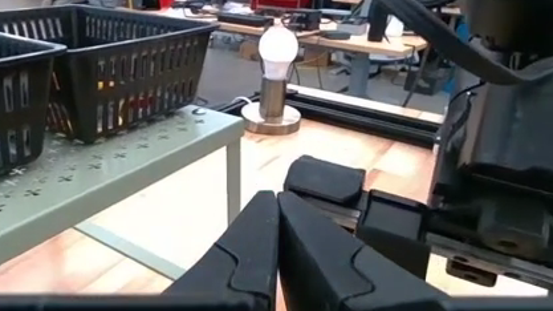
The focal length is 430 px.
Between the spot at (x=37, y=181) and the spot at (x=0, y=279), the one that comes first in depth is the spot at (x=37, y=181).
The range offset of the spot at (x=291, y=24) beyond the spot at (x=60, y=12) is 178 cm.
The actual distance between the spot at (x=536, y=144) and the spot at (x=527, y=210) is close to 4 cm.
